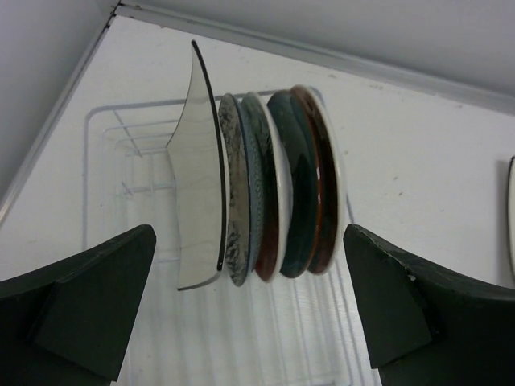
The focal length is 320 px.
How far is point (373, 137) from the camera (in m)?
0.525
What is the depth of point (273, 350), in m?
0.412
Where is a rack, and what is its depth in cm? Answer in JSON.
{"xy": [283, 331], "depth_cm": 42.0}
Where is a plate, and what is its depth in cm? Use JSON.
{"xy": [278, 190], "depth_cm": 26.2}
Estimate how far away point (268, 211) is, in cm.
27.7
